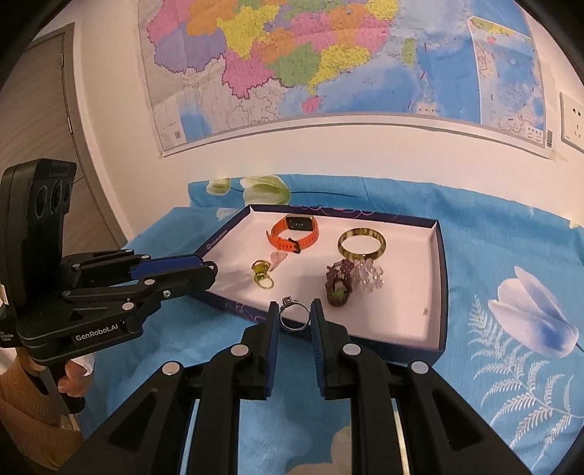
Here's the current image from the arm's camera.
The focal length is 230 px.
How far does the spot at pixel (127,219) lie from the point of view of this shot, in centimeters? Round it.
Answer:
106 cm
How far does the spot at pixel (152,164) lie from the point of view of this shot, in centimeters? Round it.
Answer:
62 cm
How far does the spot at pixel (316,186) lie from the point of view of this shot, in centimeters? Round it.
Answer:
39 cm
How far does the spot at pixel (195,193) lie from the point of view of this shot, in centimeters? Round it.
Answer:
55 cm
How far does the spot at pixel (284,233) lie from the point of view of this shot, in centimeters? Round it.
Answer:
33 cm
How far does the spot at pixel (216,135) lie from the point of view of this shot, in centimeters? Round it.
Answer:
44 cm
